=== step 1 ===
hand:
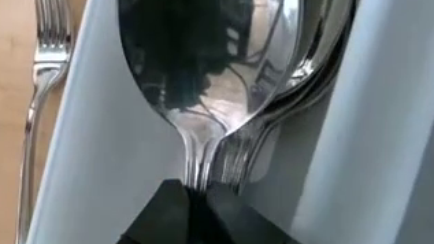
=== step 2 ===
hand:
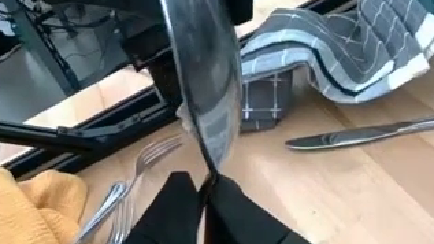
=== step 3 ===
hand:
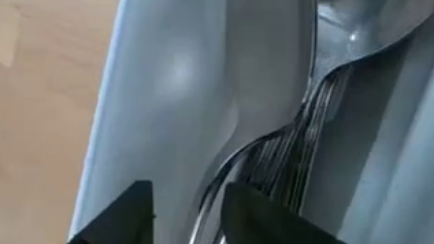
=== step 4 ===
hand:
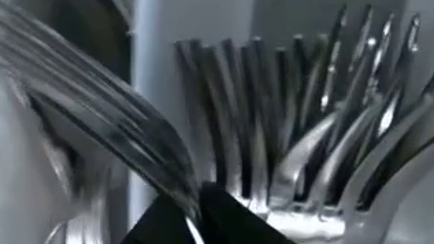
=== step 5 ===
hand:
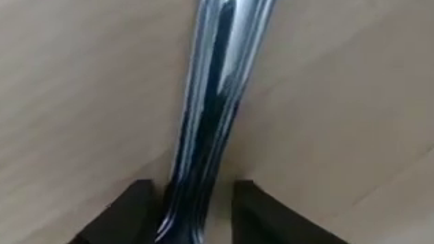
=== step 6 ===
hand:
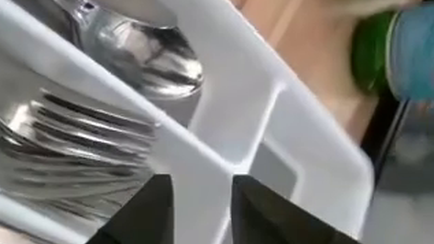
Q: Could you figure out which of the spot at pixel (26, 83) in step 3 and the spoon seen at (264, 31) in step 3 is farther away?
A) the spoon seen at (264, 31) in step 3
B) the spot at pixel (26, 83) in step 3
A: B) the spot at pixel (26, 83) in step 3
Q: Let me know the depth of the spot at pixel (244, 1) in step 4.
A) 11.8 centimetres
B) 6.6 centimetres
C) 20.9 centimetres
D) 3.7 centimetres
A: A) 11.8 centimetres
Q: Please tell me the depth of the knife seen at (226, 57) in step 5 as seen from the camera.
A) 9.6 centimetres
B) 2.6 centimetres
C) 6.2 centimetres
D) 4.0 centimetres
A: A) 9.6 centimetres
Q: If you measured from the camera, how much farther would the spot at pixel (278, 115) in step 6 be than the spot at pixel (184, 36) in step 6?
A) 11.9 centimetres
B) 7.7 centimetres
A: B) 7.7 centimetres
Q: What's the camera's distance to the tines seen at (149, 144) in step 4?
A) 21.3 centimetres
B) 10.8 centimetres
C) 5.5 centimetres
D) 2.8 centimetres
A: B) 10.8 centimetres
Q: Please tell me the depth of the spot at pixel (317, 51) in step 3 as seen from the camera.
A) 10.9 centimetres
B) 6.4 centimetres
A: A) 10.9 centimetres
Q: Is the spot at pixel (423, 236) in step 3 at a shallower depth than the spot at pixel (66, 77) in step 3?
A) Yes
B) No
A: A) Yes
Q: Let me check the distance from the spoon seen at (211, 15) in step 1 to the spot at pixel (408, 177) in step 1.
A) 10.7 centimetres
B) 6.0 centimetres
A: B) 6.0 centimetres
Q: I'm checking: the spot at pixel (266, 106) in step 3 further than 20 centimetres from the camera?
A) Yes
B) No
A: B) No
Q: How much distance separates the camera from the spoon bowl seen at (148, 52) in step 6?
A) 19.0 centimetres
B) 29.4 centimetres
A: A) 19.0 centimetres
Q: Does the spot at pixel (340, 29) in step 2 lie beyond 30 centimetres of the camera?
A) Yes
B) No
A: A) Yes
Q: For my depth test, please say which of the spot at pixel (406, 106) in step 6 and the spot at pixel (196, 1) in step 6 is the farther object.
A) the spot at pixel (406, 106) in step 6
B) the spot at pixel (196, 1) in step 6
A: A) the spot at pixel (406, 106) in step 6
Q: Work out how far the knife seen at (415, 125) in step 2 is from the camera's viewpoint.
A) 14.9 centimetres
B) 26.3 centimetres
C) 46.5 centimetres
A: C) 46.5 centimetres
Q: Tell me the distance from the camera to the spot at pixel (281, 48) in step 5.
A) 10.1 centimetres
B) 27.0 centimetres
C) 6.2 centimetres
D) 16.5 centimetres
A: A) 10.1 centimetres
